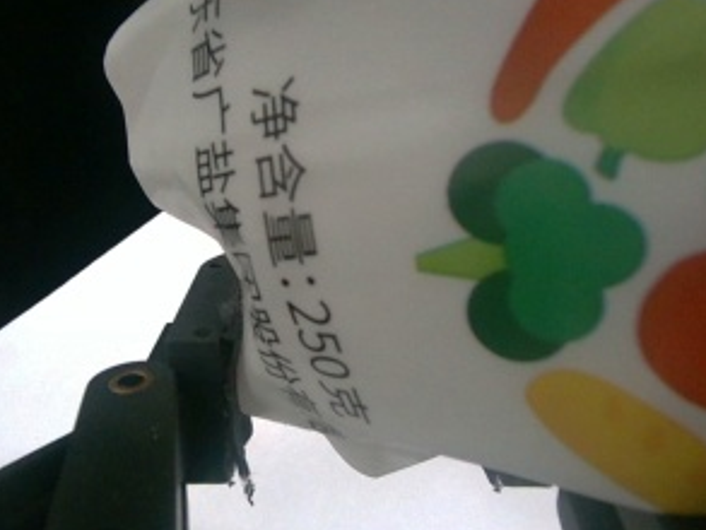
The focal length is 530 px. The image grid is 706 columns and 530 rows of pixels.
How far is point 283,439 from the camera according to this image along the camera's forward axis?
21.3 centimetres

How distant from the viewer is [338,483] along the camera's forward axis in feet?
0.633

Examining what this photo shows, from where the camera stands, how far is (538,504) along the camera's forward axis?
173 millimetres

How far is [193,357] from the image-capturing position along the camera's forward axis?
81 millimetres

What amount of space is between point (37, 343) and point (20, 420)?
71 mm

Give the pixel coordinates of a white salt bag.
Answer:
[540,215]

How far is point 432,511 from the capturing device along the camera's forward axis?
177mm

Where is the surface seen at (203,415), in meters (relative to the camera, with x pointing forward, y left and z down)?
(0.081, 0.024, 0.024)

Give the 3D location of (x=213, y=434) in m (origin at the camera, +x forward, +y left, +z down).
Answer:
(0.081, 0.022, 0.027)

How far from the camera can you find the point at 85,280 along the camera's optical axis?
0.368 m

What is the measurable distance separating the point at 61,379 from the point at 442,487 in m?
0.215

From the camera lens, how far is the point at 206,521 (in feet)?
0.620

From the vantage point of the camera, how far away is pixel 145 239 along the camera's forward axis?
0.405 metres
